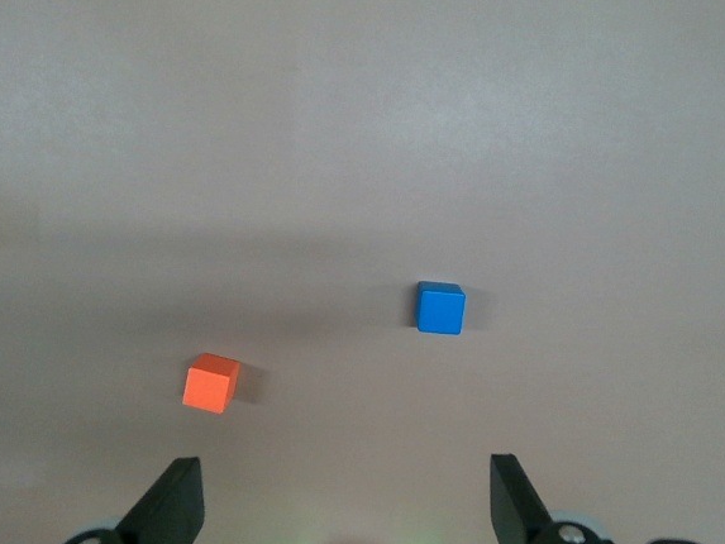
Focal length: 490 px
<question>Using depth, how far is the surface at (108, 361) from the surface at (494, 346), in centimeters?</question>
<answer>Around 49.1 cm</answer>
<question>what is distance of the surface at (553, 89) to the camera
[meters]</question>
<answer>Around 0.543 m</answer>
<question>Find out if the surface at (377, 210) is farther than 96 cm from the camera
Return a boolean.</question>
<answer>False</answer>
